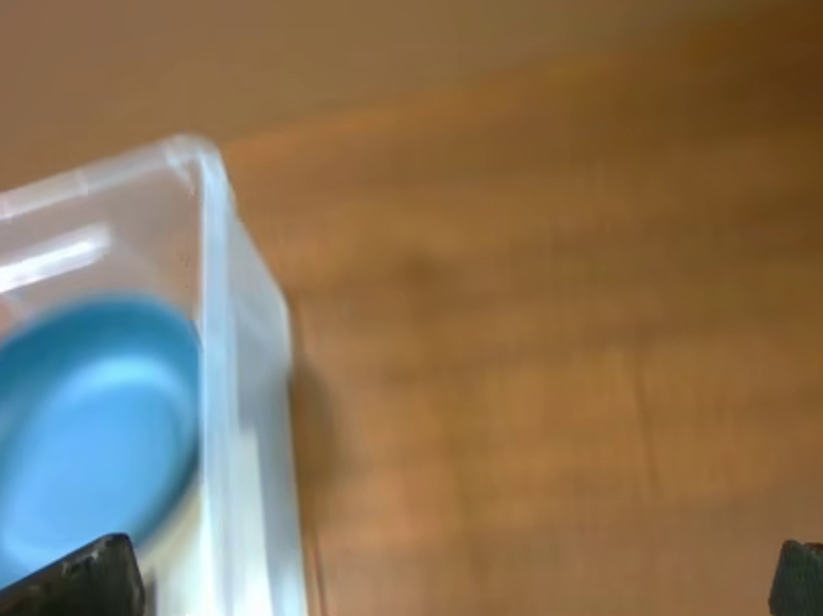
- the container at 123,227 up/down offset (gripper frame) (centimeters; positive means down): 4.6
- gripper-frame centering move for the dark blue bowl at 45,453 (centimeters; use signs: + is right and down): -28.0, 18.2
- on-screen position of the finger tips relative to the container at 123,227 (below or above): below
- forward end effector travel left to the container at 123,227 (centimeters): 33.5
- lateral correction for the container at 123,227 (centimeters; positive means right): -22.6
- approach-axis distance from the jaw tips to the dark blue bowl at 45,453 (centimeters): 28.1
